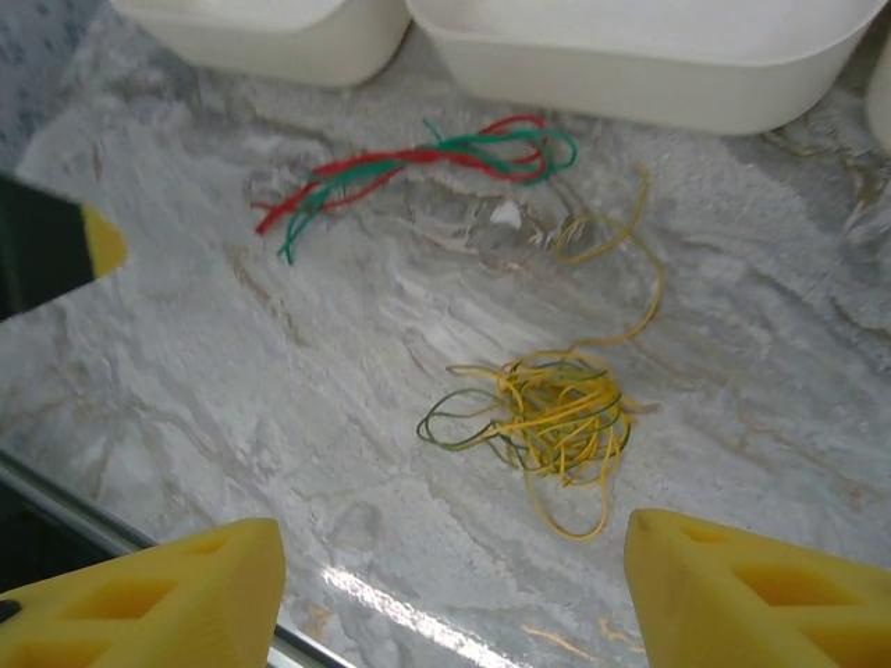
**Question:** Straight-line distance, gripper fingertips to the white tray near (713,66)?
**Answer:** 26.4 cm

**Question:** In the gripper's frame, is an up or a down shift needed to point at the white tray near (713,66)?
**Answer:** up

